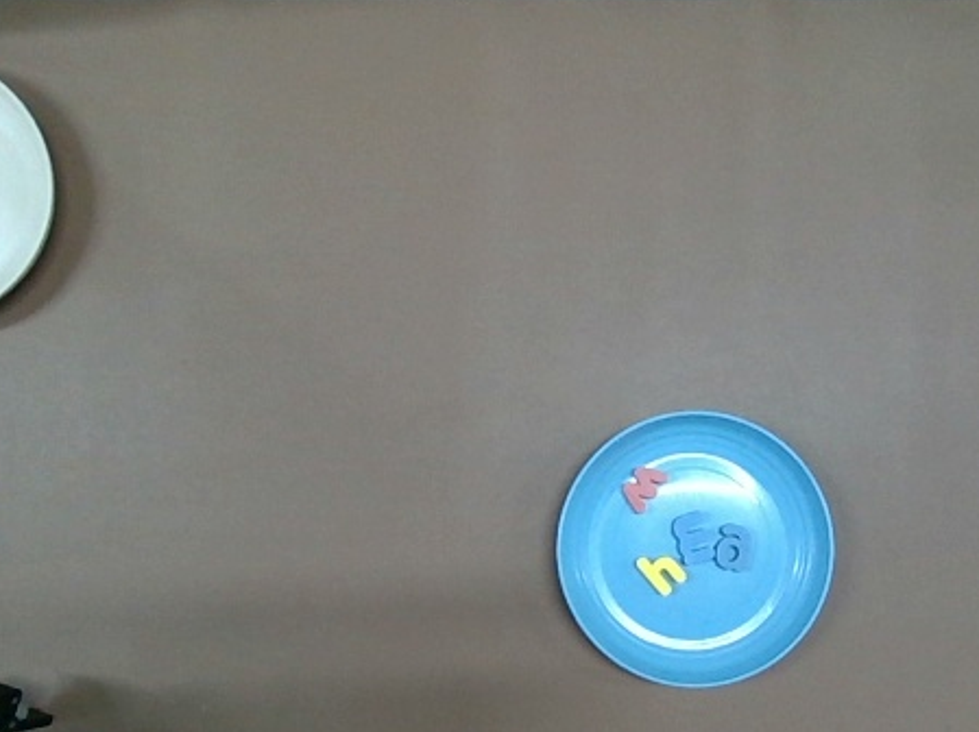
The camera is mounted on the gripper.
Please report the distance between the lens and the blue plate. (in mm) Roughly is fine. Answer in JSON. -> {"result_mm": 621}
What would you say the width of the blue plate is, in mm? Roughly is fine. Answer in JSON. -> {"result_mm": 198}
